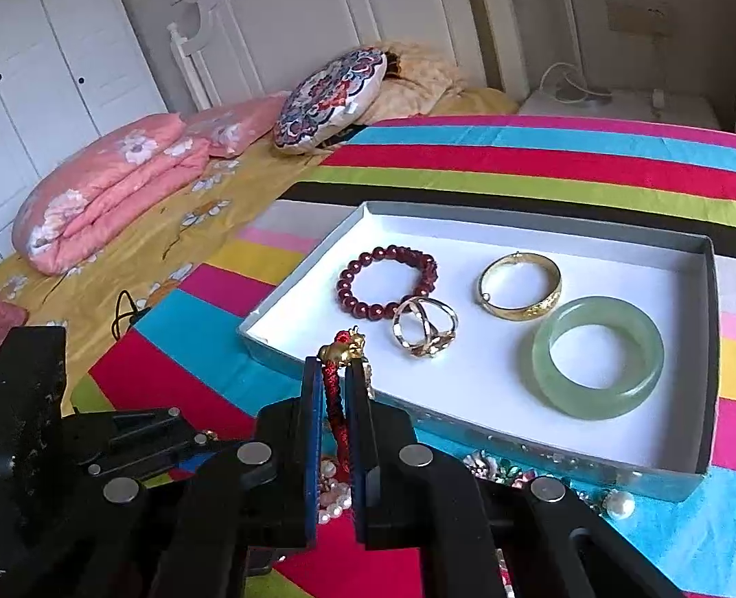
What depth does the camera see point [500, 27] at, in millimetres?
roughly 952 millimetres

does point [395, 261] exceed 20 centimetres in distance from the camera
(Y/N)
Y

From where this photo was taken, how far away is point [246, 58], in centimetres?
roughly 151 centimetres

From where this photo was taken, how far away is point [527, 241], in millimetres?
roughly 309 millimetres

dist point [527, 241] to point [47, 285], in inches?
roughly 50 inches

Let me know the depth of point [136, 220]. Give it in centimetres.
roughly 115 centimetres

